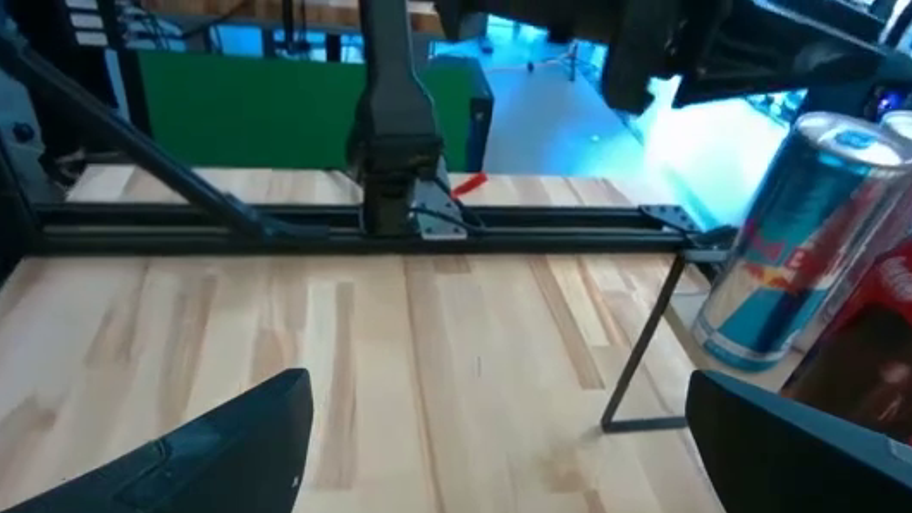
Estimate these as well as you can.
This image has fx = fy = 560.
Input: How far forward, along the gripper's axis, is the red can from the tips of the jaws? Use cm. A rough figure will do.
Output: 10 centimeters
Input: Do I correct left or right to get aligned with the red can?
Output: right
